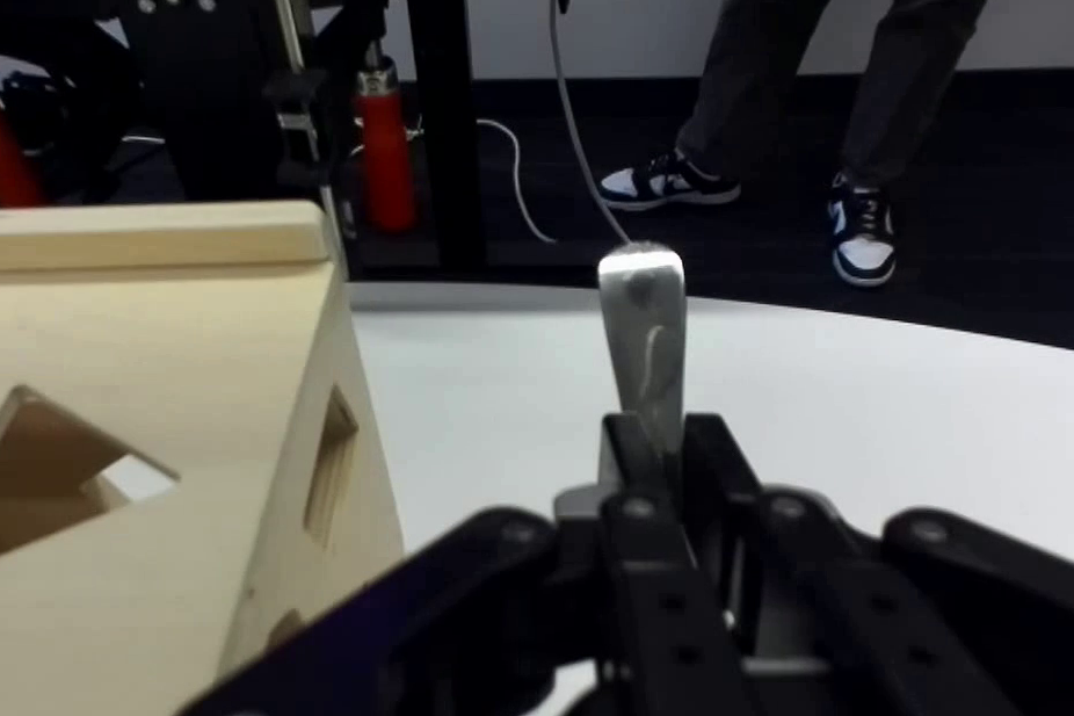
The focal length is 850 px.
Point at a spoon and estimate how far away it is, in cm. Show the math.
Pixel: (644, 306)
Edges: (614, 365), (683, 360)
Apparent size = sqrt((683 - 614)**2 + (365 - 360)**2) = 69 px
Physical size ~ 1.5 cm
Distance from the camera = focal length * physical size / apparent size = 850 * 1.5 / 69 = 18.5 cm
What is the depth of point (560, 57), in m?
2.005
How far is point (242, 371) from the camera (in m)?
0.175
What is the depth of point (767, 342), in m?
0.359
